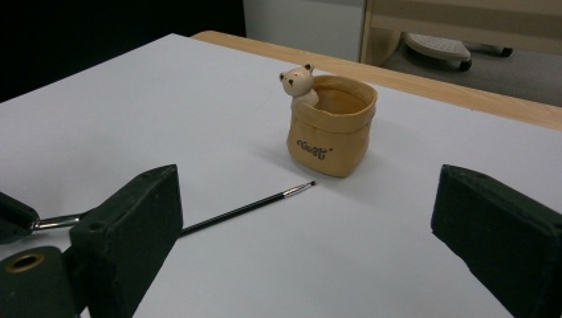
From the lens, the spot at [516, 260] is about 2.7 in away.
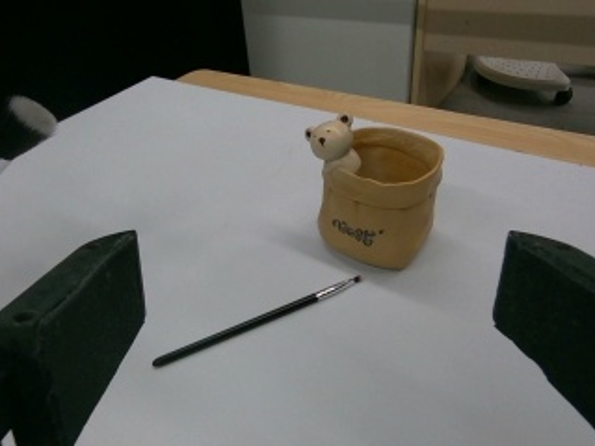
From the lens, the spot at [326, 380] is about 9.2 in away.
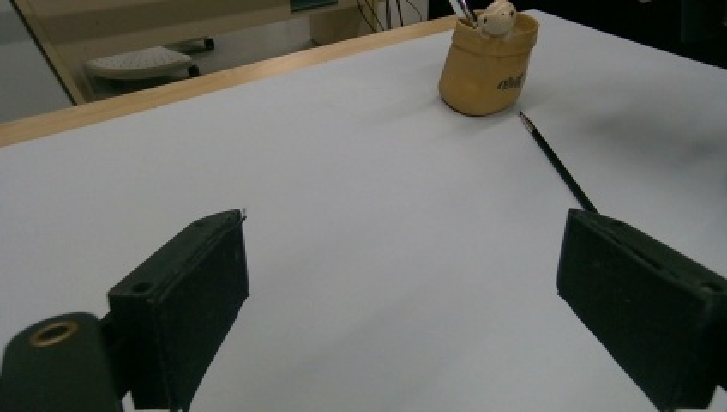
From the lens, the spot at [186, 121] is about 14.2 in away.
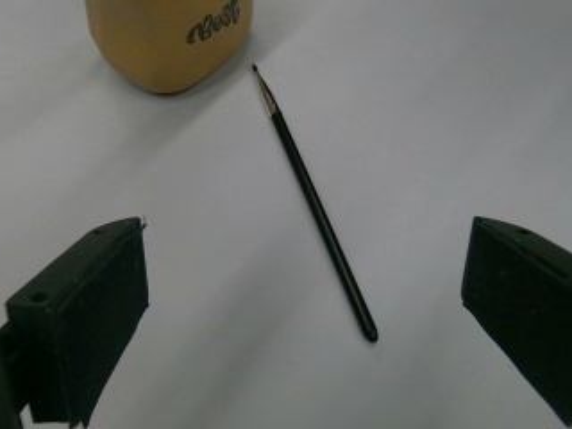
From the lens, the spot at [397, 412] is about 5.7 in away.
